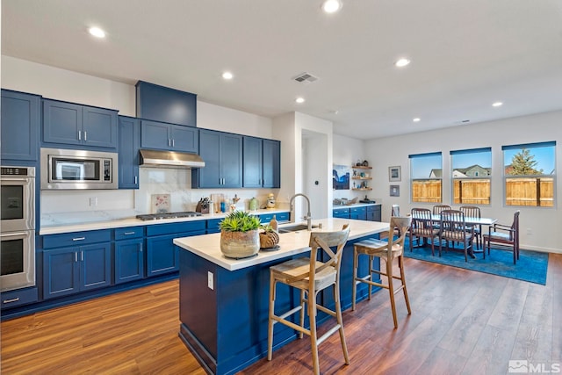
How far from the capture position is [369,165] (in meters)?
8.11

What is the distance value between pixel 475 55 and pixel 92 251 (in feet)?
16.1

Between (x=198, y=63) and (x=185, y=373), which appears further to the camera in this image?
(x=198, y=63)

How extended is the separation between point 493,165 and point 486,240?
1.91 meters

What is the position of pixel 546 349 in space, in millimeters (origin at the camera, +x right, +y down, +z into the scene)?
(2206, 1342, 2217)

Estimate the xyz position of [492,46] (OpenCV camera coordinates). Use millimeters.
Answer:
(2200, -1464, 2781)

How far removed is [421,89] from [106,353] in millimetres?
4844

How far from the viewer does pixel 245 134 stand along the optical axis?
17.2ft

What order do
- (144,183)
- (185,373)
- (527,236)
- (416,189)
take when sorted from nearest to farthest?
(185,373) < (144,183) < (527,236) < (416,189)

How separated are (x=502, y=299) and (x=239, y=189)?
4.19 metres

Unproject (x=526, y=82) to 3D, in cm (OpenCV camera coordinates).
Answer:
(341, -146, 371)

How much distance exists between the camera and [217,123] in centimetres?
484

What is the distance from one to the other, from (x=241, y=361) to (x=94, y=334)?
1.49 meters

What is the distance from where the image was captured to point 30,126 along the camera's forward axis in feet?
9.14

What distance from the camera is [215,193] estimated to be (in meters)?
4.86

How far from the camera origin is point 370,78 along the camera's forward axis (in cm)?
361

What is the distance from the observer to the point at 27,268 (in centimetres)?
274

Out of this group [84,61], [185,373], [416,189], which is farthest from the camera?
[416,189]

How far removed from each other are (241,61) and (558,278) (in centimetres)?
523

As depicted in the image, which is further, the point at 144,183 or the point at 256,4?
the point at 144,183

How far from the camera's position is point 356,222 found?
140 inches

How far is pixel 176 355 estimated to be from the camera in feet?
7.13
